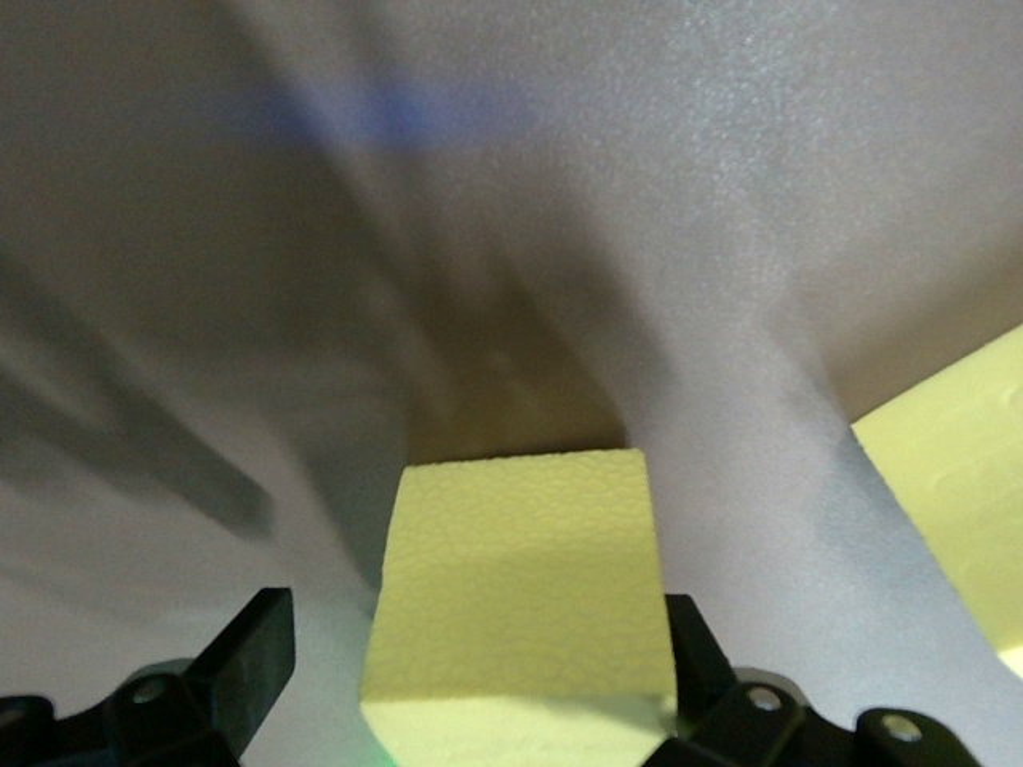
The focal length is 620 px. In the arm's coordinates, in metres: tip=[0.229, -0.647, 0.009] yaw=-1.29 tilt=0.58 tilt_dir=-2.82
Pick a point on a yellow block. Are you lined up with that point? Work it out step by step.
Yellow block: pixel (520, 654)
Where the gripper would land: (478, 563)
Offset right in the image ≈ 0.010 m
Offset up in the image ≈ 0.047 m, ignoring height (the point only appears below the landing spot because of the viewpoint)
Image right, in the arm's axes = (cos(yaw), sin(yaw)) = (cos(-1.29), sin(-1.29)) = (0.277, -0.961)
Image up, in the arm's axes = (-sin(yaw), cos(yaw)) = (0.961, 0.277)
Move = offset right × image right + offset up × image up = 0.010 × (0.277, -0.961) + 0.047 × (0.961, 0.277) = (0.048, 0.003) m
Target = tip + move = (0.229, -0.647) + (0.048, 0.003) = (0.277, -0.644) m
Distance to move = √(0.048² + 0.003²) = 0.048 m
Lined up (within 0.02 m)? 0.048 ≥ 0.02, so no
